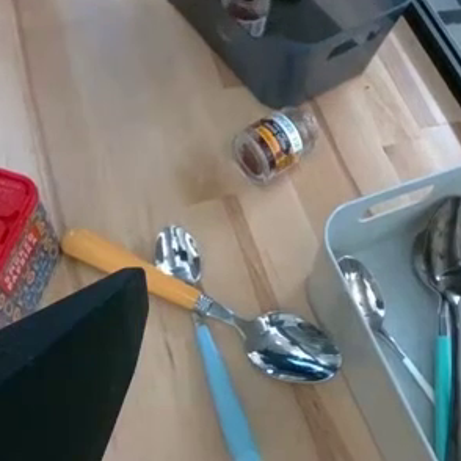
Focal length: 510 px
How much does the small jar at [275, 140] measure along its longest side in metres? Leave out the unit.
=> 0.063
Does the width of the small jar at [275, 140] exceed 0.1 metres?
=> no
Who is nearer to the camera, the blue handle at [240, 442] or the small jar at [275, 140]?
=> blue handle
